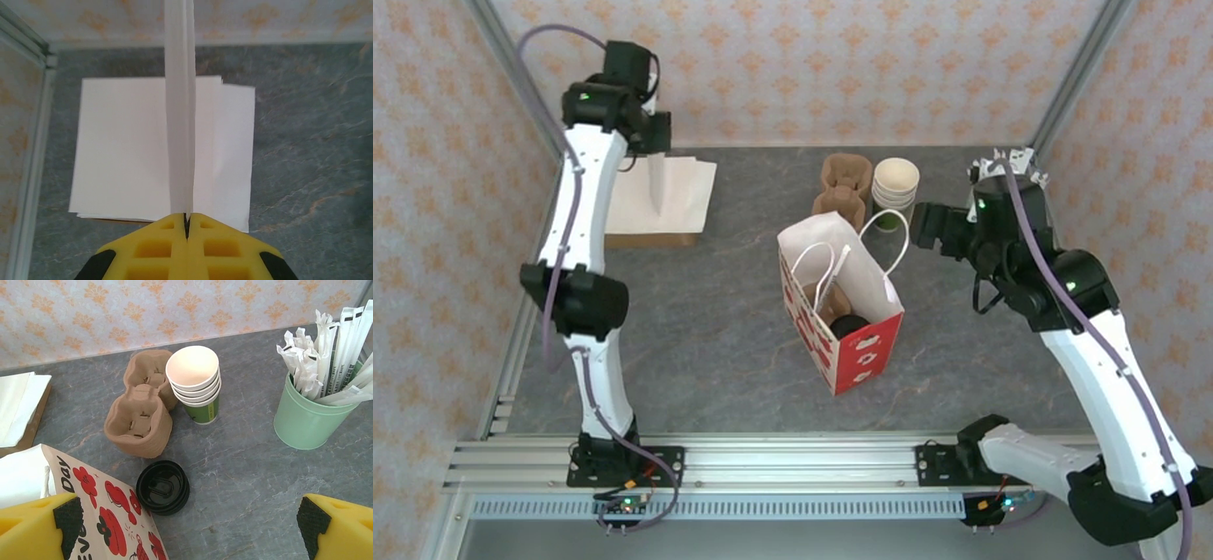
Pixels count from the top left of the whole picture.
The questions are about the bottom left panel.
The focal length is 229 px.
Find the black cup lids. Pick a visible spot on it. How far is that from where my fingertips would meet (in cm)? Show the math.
Where the fingertips would meet: at (189, 503), depth ~ 9.3 cm
Black cup lids: at (163, 487), depth ~ 41.0 cm
Ahead = object depth - fingertip depth = 41.0 - 9.3 = 31.7 cm
Right of the fingertips ~ -4.6 cm
Down from the fingertips ~ 9.0 cm
Distance = sqrt(ahead**2 + right**2 + down**2) = sqrt(31.7**2 + (-4.6)**2 + 9.0**2) = 33.3 cm
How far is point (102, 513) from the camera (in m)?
0.249
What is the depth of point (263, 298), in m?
0.551
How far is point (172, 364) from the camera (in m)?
0.387
